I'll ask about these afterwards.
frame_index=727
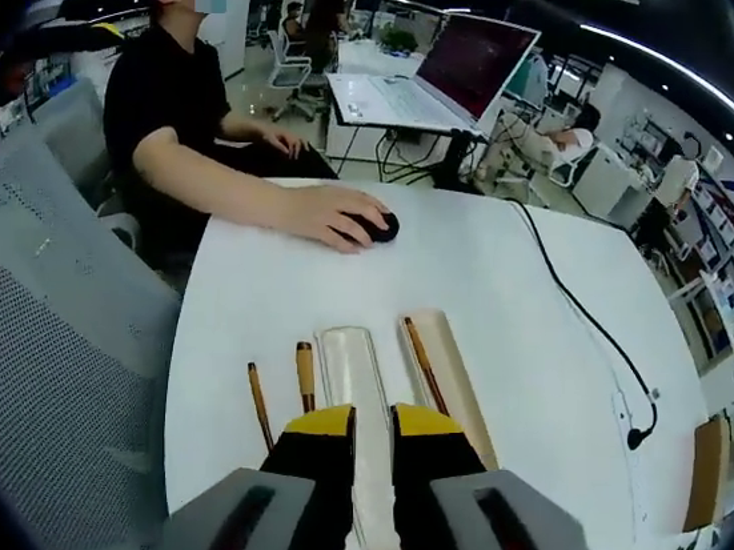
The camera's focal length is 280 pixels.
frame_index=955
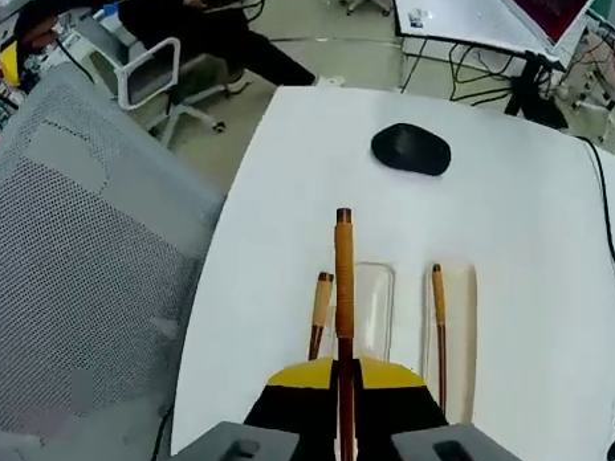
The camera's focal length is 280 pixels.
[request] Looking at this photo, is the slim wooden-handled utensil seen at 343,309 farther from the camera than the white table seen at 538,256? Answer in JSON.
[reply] {"value": false}
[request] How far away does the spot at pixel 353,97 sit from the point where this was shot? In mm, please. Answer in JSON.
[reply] {"value_mm": 396}
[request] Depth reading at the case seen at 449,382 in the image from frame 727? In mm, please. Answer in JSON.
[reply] {"value_mm": 258}
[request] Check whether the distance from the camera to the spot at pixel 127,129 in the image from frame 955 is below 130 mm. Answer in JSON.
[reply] {"value": false}
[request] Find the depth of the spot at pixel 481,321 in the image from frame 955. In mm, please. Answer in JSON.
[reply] {"value_mm": 239}
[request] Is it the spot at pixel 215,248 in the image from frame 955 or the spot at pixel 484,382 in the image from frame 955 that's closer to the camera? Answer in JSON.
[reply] {"value": "spot at pixel 484,382 in the image from frame 955"}
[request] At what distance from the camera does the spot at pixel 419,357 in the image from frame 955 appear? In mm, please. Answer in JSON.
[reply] {"value_mm": 237}
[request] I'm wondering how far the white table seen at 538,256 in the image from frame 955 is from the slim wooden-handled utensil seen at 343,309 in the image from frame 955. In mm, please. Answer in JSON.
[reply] {"value_mm": 283}
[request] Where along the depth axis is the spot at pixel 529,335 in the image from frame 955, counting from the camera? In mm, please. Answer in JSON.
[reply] {"value_mm": 218}
